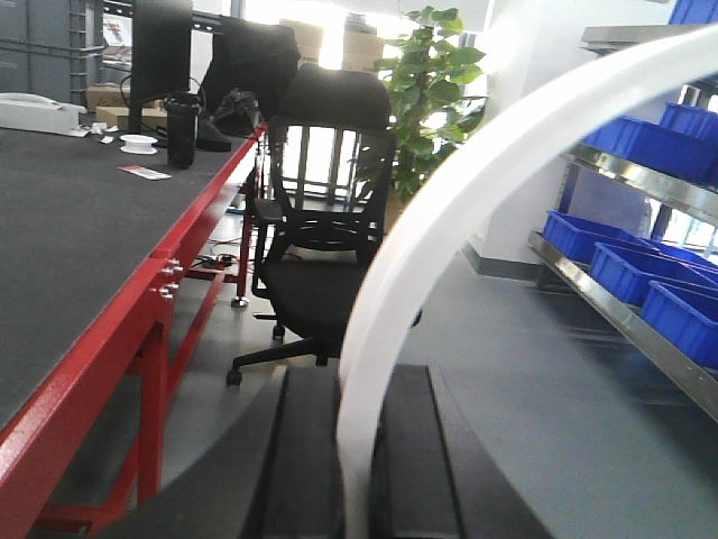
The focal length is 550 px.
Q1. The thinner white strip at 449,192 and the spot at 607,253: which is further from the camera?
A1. spot at 607,253

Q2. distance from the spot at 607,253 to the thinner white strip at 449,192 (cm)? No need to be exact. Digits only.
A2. 241

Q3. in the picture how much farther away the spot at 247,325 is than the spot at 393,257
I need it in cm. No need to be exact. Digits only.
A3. 209

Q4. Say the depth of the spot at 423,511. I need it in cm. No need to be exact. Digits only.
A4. 7

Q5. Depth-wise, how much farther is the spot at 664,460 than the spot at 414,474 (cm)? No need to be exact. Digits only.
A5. 175

